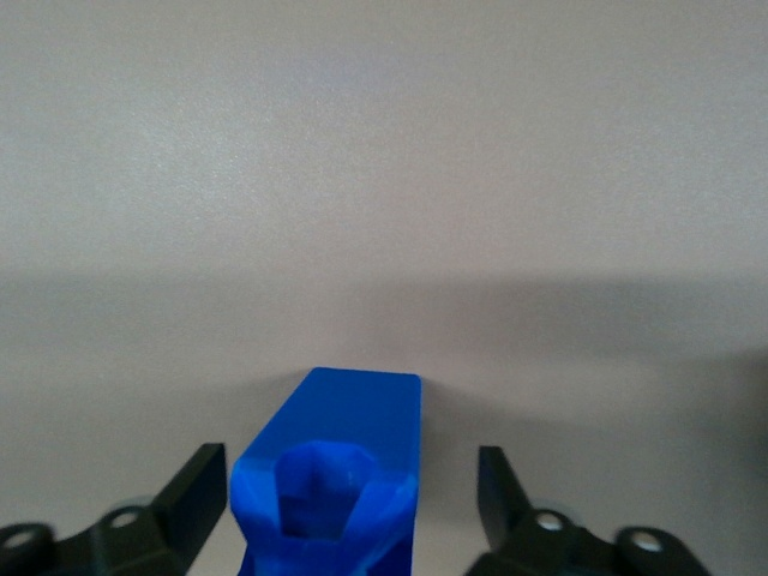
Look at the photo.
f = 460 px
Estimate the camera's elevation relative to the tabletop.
0.180 m
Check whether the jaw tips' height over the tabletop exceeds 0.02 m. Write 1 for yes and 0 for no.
1
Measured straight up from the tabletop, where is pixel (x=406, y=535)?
0.081 m
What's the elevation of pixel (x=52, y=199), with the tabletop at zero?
0.000 m
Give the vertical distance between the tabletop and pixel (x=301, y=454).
0.068 m
